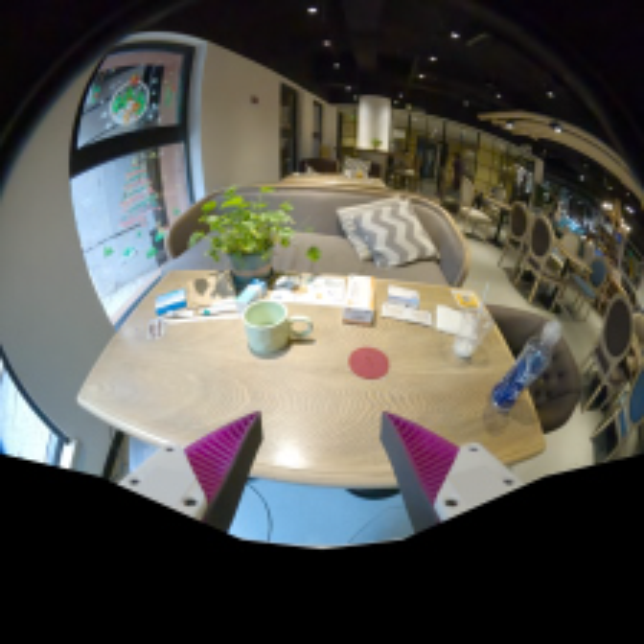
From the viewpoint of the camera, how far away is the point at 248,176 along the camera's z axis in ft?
7.787

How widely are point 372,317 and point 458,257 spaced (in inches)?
35.18

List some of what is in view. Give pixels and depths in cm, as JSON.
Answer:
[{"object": "pale wooden table", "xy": [288, 403], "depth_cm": 45.7}, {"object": "green mug", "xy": [268, 329], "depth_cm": 50.7}]

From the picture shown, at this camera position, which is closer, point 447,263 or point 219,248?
point 219,248

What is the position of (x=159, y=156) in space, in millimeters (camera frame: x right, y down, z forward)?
(-1162, -1161, 1173)

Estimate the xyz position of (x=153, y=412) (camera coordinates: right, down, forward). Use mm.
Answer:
(-351, 190, 404)

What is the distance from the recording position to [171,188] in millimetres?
1433

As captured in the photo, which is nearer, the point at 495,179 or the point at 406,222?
the point at 406,222

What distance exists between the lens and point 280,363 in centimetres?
53.2

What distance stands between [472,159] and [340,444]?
6.927 metres

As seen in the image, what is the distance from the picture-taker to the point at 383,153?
3.771 metres

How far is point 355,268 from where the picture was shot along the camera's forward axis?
4.439 ft

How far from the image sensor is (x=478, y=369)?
0.528 metres

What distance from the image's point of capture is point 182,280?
0.790 metres

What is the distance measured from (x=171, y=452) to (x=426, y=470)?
0.110 m

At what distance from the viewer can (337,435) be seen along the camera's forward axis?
0.411 metres

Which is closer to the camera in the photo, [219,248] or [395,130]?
[219,248]

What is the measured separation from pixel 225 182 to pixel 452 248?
1999 millimetres
